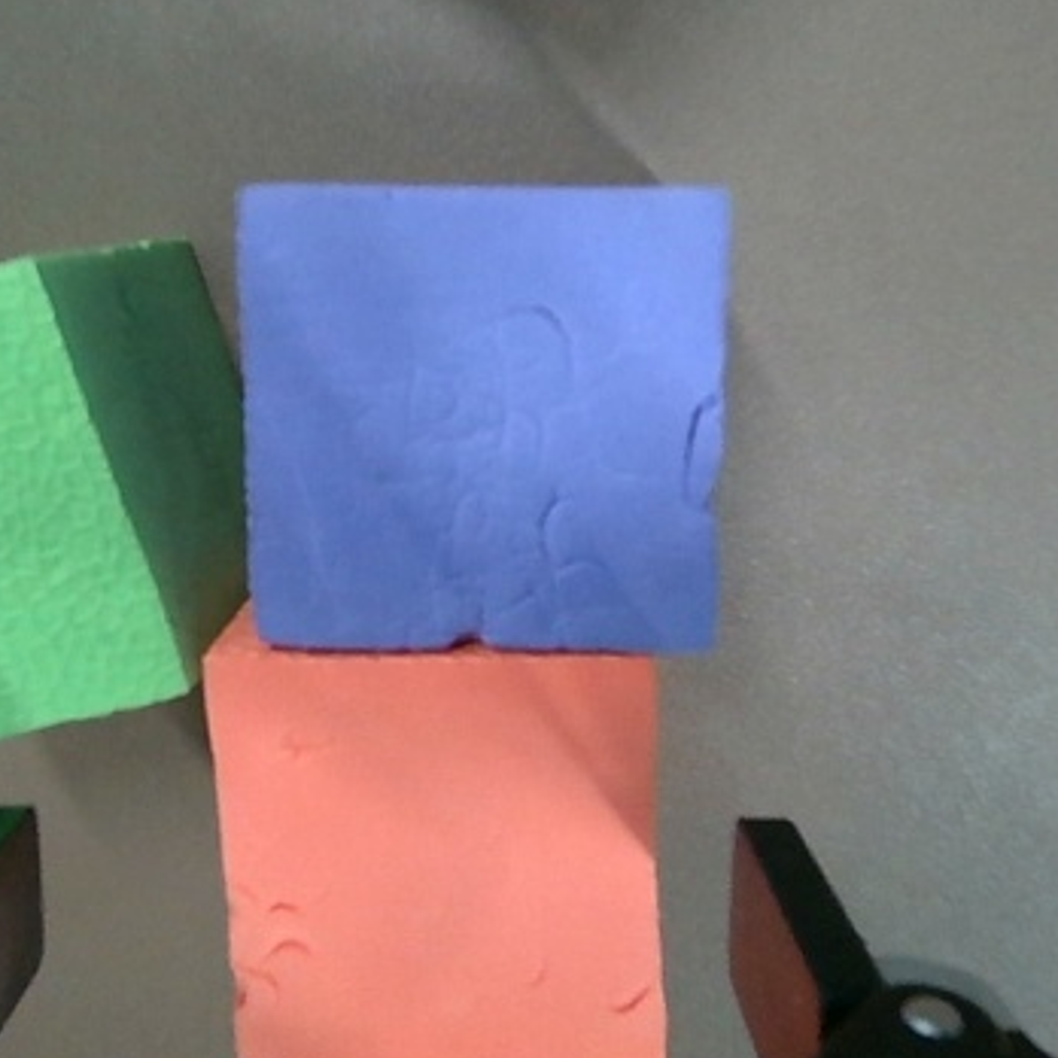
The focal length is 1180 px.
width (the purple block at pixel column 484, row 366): 6 centimetres.
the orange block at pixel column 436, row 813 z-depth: 15 centimetres.
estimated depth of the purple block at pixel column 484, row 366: 14 centimetres.
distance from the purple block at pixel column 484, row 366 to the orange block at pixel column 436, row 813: 6 centimetres.
